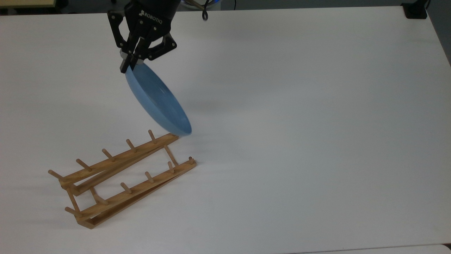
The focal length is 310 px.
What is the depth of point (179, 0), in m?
0.535
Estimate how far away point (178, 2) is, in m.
0.533
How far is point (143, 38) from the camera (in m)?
0.556
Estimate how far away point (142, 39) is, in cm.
57.5
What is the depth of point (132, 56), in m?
0.582
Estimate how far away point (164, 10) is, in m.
0.520
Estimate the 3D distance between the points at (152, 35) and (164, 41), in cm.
2.9
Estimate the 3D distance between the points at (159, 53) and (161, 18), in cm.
6.3
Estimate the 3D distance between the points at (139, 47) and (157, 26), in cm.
6.0
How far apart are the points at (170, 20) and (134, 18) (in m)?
0.061
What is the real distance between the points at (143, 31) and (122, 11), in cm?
4.6
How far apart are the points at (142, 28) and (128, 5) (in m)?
0.042
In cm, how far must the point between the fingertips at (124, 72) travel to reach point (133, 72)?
1.6
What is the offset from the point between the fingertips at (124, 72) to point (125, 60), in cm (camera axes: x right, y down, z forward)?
0.8, -1.8, -1.8
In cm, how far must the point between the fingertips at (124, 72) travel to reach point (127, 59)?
3.1
